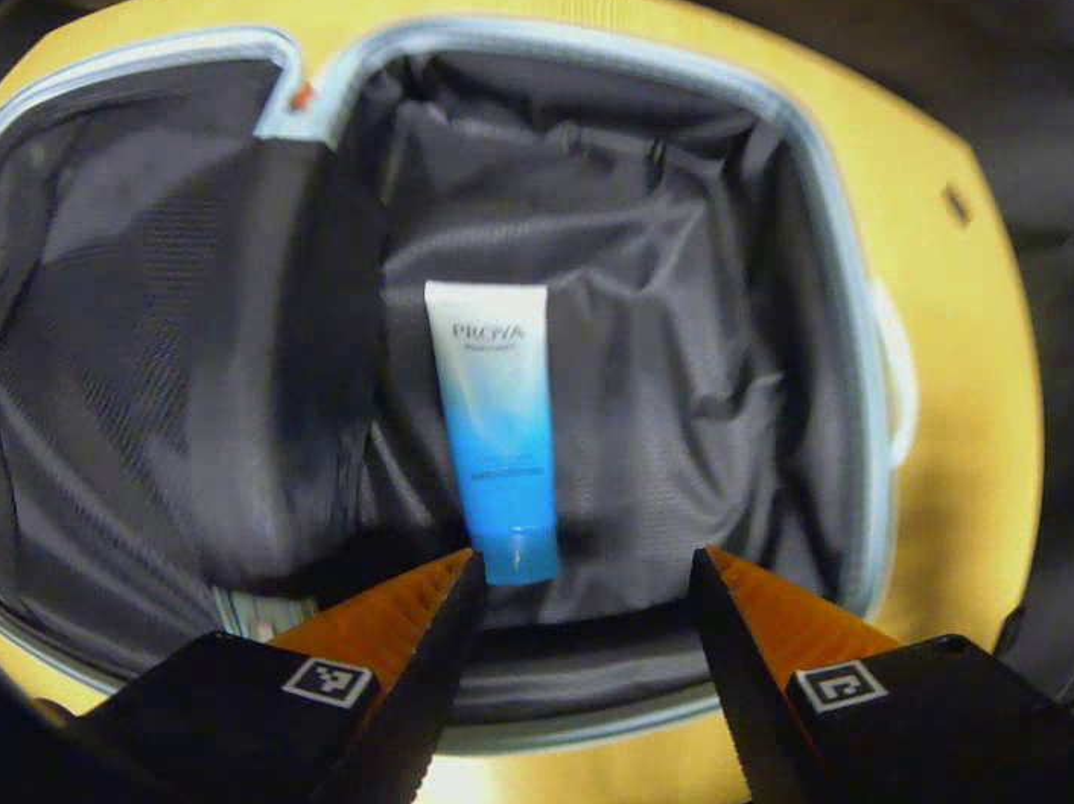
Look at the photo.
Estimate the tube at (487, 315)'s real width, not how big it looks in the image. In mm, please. roughly 36 mm
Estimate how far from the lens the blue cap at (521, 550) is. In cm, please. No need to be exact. roughly 16 cm
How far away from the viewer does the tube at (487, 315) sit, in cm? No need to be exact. roughly 18 cm
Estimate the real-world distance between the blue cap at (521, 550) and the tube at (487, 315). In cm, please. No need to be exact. roughly 10 cm
